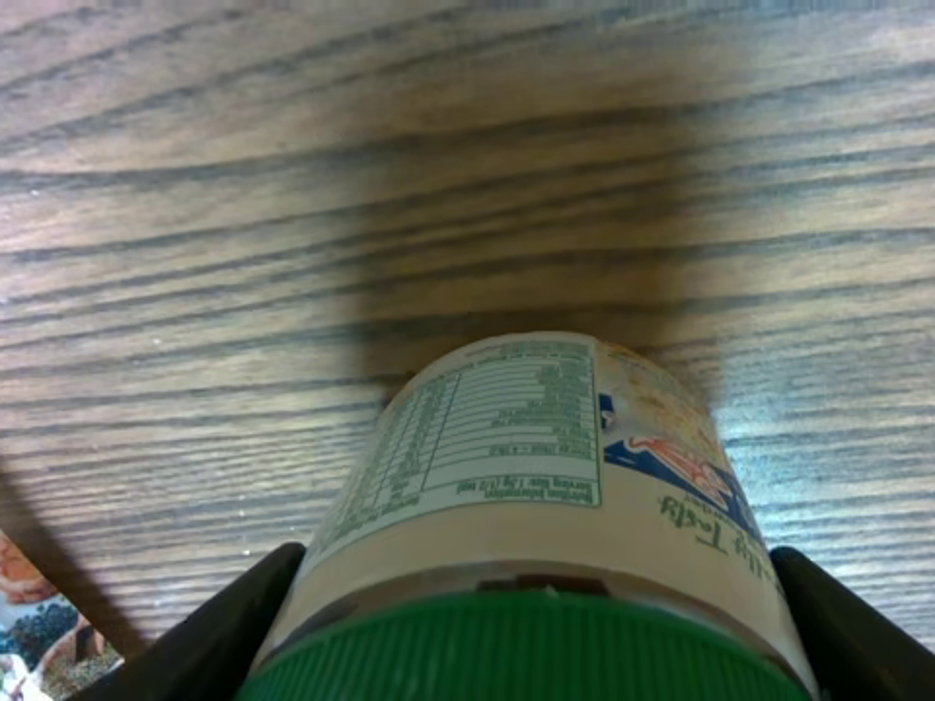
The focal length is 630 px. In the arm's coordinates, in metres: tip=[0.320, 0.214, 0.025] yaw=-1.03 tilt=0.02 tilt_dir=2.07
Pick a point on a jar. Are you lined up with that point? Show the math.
Jar: at (544, 653)
Where the gripper would land: (558, 459)
Error right in the picture ≈ 0.001 m
Error up in the picture ≈ 0.025 m (measured parallel to the ground, though from here the point appears below the landing spot)
Picture right, in the arm's axes = (cos(yaw), sin(yaw)) = (cos(-1.03), sin(-1.03)) = (0.515, -0.857)
Picture up, in the arm's axes = (-sin(yaw), cos(yaw)) = (0.857, 0.515)
Move = error right × picture right + error up × picture up = 0.001 × (0.515, -0.857) + 0.025 × (0.857, 0.515) = (0.022, 0.012) m
New position = tip + move = (0.320, 0.214) + (0.022, 0.012) = (0.342, 0.226) m
Length of the move = √(0.022² + 0.012²) = 0.025 m
Lined up (within 0.02 m)? 0.025 ≥ 0.02, so no
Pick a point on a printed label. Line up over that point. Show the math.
Printed label: at (544, 478)
Where the gripper would land: (558, 459)
Error right in the picture ≈ 0.000 m
Error up in the picture ≈ 0.027 m (measured parallel to the ground, though from here the point appears below the landing spot)
Picture right, in the arm's axes = (cos(yaw), sin(yaw)) = (cos(-1.03), sin(-1.03)) = (0.515, -0.857)
Picture up, in the arm's axes = (-sin(yaw), cos(yaw)) = (0.857, 0.515)
Move = error right × picture right + error up × picture up = 0.000 × (0.515, -0.857) + 0.027 × (0.857, 0.515) = (0.023, 0.014) m
New position = tip + move = (0.320, 0.214) + (0.023, 0.014) = (0.343, 0.228) m
Length of the move = √(0.023² + 0.014²) = 0.027 m
Lined up to begin with (within 0.02 m)? 0.027 ≥ 0.02, so no
